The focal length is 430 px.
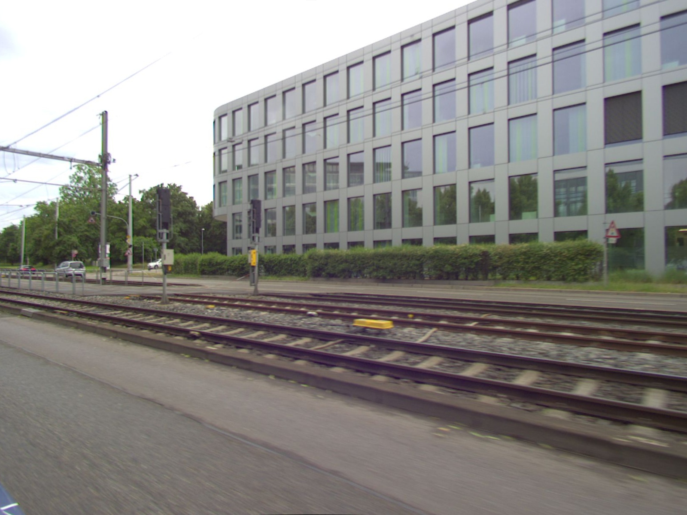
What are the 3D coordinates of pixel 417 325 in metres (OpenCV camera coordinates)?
(1.53, 1.36, 9.03)

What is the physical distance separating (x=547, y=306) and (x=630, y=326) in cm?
400

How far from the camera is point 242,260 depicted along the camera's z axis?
32.9 metres

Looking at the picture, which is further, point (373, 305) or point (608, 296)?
point (608, 296)

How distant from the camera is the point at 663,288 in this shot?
1739 cm

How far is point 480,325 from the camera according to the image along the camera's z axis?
9.61m

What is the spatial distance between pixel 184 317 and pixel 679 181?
2452 cm

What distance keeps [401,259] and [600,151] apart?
40.3 feet

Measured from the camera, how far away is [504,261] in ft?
72.0

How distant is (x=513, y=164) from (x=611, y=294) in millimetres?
11826

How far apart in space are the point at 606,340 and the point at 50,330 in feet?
35.4

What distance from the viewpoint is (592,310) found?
1166cm

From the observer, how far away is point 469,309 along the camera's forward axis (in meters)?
12.2

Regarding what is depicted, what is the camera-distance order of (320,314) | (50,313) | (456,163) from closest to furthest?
(320,314)
(50,313)
(456,163)

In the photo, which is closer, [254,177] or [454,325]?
[454,325]

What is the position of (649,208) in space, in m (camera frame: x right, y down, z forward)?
(15.64, -2.44, 23.14)

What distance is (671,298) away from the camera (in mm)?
15777

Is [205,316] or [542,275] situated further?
[542,275]

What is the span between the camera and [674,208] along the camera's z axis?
888 inches

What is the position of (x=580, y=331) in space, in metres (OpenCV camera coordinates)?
(4.50, 1.37, 8.51)

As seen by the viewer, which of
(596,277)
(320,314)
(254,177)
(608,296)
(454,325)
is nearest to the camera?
(454,325)

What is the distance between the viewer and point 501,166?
27596mm

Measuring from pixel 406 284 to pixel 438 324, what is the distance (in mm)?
15417
